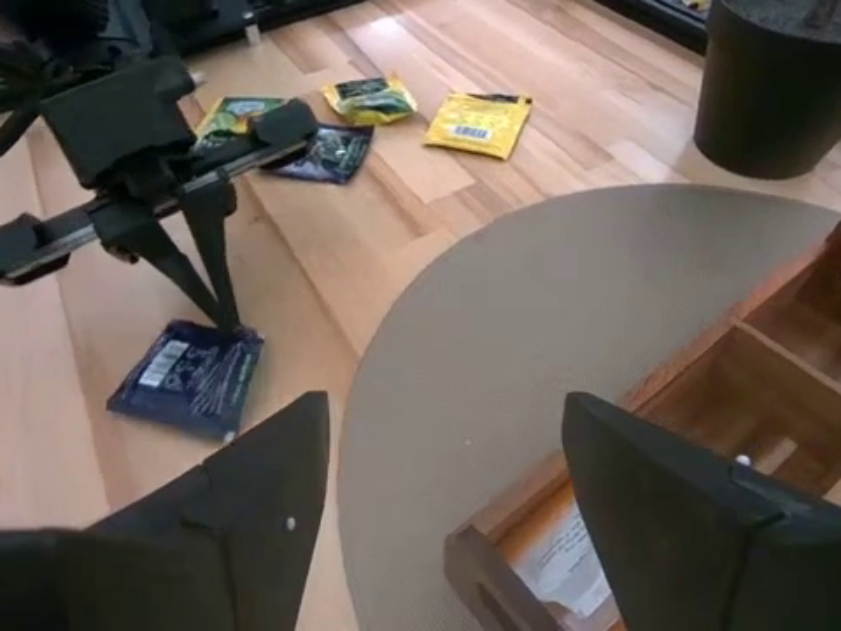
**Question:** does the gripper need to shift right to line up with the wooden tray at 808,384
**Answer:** yes

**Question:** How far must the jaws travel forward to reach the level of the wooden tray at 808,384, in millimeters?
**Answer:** 116

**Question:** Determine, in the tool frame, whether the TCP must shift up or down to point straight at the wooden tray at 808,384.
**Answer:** down

